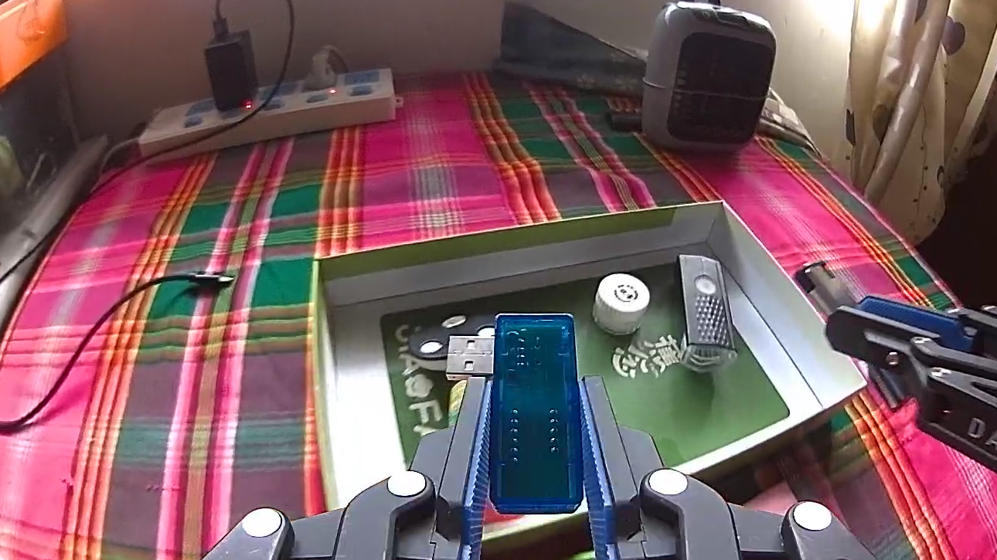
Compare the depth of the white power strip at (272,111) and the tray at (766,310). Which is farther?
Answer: the white power strip
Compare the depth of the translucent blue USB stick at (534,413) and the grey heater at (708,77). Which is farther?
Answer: the grey heater
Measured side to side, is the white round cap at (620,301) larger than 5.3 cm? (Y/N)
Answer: N
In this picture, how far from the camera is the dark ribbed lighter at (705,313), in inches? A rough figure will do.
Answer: 9 in
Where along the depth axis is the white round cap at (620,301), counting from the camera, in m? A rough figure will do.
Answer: 0.23 m
